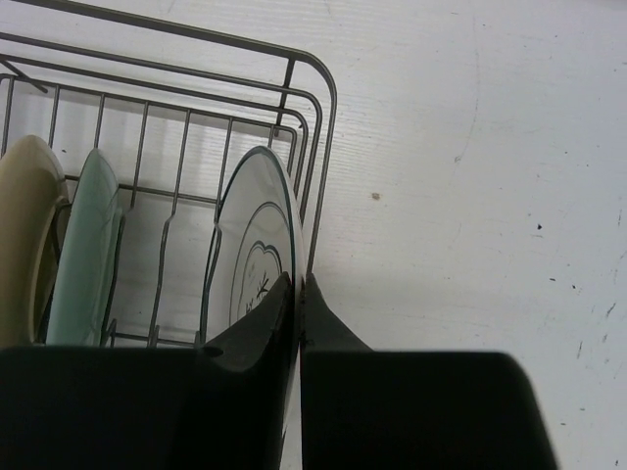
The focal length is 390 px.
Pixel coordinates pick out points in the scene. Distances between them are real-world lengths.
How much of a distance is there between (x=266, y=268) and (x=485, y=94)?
24.7 cm

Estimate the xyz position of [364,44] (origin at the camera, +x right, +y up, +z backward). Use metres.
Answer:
(0.040, 0.155, -0.300)

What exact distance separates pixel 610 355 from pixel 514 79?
0.848ft

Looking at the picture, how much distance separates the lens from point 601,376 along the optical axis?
342mm

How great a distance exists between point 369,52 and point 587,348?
0.318m

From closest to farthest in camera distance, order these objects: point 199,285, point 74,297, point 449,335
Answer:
1. point 74,297
2. point 199,285
3. point 449,335

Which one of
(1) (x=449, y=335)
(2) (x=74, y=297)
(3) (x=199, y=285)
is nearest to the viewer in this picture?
(2) (x=74, y=297)

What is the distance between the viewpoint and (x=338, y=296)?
12.47 inches

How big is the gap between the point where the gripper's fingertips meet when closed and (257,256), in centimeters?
4.8

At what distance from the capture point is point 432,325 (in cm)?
32.5

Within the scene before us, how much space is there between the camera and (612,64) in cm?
31.7

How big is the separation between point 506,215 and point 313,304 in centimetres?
26.9

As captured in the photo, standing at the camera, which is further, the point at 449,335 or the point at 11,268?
the point at 449,335

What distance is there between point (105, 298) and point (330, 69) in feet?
0.749

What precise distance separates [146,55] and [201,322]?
0.207m

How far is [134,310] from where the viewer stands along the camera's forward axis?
30.5 centimetres

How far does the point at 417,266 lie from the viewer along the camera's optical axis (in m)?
0.319

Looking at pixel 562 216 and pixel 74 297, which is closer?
pixel 74 297

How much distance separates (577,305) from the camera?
1.095 ft

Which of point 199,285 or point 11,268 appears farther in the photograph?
point 199,285

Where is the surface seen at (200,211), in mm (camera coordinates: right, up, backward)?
(-89, 23, -301)

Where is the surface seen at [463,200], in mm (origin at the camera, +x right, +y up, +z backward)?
(125, 34, -317)

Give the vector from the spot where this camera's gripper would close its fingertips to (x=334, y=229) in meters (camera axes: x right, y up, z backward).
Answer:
(0.023, 0.026, -0.162)

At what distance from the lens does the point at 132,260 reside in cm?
30.0

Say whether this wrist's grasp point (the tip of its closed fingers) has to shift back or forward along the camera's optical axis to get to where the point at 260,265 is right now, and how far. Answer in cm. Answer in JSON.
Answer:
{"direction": "forward", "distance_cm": 3.7}

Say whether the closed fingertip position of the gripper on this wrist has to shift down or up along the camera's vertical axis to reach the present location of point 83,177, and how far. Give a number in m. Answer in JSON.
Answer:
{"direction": "up", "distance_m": 0.048}

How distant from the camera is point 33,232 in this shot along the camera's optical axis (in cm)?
19.1
